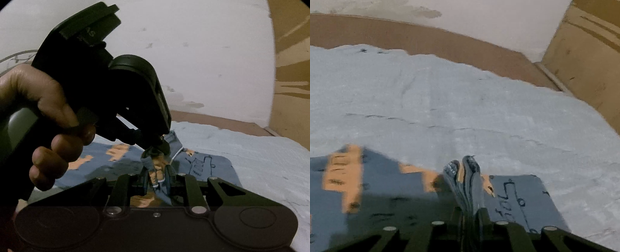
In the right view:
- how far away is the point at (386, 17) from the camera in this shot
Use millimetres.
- The point at (386, 17) sits about 1191 mm away.
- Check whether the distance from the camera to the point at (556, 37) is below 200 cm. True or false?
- true
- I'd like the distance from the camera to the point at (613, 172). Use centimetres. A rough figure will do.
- The depth is 44 cm.
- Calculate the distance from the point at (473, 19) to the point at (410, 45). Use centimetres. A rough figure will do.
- ~60 cm
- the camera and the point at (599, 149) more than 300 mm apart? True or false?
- true
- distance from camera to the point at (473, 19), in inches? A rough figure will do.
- The camera is 51 in from the point at (473, 19).
